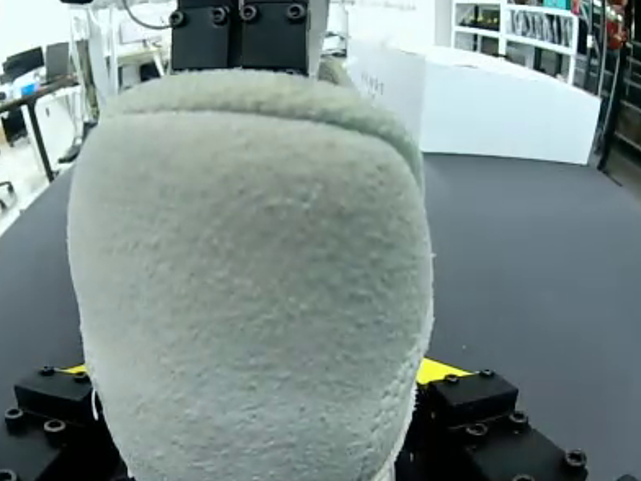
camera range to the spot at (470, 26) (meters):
3.70
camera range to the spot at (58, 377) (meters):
0.06
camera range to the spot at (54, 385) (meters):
0.06
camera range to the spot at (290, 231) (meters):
0.05
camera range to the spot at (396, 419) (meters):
0.06
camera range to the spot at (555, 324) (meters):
0.16
